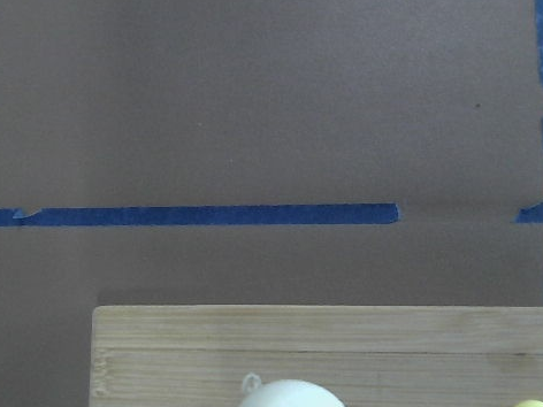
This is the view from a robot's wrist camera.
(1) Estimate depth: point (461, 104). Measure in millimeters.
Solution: 267
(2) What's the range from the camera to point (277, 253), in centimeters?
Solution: 26.6
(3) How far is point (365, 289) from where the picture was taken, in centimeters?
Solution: 25.9
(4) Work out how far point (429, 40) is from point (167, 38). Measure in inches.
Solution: 5.4
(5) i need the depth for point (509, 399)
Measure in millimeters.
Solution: 230
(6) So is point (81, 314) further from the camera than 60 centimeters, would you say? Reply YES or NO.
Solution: NO
